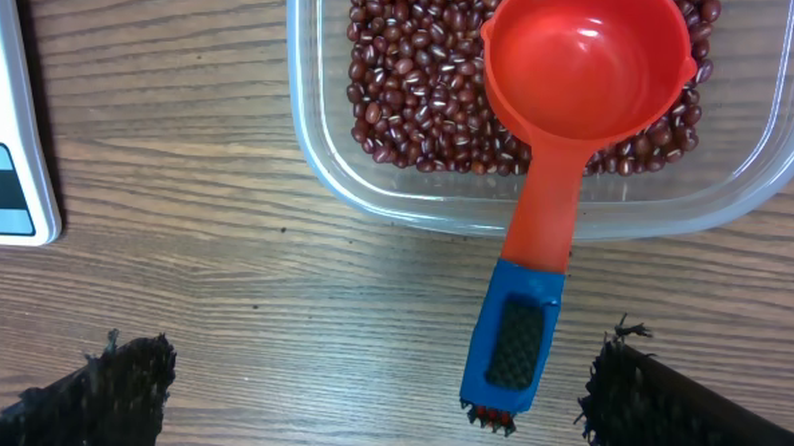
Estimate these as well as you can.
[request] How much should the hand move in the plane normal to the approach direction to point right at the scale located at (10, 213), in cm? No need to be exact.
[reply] left by 22; down by 4
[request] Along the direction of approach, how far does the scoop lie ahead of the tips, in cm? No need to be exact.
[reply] 9
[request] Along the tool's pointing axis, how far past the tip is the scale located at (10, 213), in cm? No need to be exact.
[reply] 15
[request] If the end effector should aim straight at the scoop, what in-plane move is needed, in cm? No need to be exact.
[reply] right by 7; up by 5
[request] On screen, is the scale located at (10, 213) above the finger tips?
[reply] yes
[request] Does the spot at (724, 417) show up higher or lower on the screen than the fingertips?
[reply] lower
